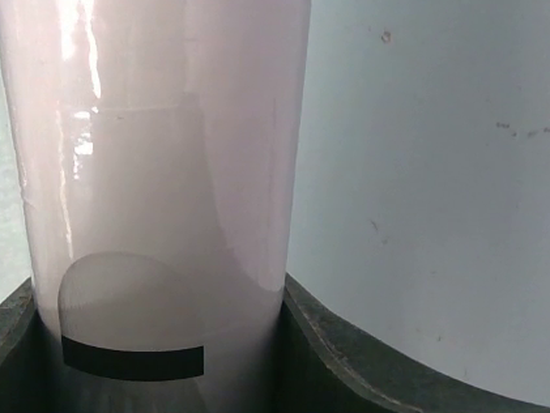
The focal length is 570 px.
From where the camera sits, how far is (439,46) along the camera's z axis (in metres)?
0.233

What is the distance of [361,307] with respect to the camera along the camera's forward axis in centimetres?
24.6

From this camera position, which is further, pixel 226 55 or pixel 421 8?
pixel 421 8

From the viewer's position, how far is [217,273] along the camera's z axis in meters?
0.092

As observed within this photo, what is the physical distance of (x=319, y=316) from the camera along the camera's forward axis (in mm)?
110

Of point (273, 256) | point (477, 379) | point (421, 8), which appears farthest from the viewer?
point (477, 379)

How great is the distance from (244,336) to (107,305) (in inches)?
1.01

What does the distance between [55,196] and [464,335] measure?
0.676 ft

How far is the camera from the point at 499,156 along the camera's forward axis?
0.240 m

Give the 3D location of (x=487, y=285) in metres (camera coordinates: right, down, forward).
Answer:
(0.084, 0.032, 0.247)

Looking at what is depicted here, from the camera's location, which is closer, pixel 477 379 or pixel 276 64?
pixel 276 64

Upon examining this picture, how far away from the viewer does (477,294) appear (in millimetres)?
248

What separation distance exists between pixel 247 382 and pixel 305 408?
0.011 metres

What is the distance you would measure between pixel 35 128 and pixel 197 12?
31 mm

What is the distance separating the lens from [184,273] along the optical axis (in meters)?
0.089

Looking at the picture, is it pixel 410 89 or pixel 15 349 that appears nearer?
pixel 15 349

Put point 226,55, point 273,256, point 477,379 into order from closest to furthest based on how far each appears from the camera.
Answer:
point 226,55, point 273,256, point 477,379

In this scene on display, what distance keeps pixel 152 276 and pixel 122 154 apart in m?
0.020

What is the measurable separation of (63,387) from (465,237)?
18.5cm

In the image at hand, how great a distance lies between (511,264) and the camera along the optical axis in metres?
0.247

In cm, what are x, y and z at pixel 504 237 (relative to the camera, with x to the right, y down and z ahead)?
(9.0, 1.2, 24.5)

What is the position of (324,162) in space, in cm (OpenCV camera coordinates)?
(1.9, -1.8, 23.7)

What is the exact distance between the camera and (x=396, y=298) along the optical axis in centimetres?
24.6
